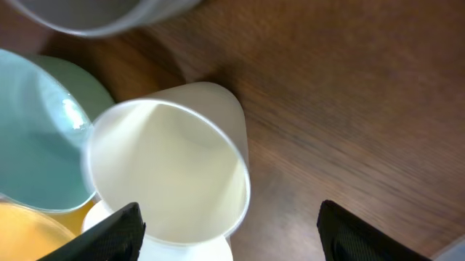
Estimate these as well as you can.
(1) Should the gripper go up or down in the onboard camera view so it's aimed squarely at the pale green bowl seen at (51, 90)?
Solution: Up
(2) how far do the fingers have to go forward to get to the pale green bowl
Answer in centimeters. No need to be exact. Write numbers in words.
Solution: Eleven centimetres
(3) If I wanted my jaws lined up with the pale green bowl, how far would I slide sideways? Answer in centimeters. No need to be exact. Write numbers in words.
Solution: Left fifteen centimetres
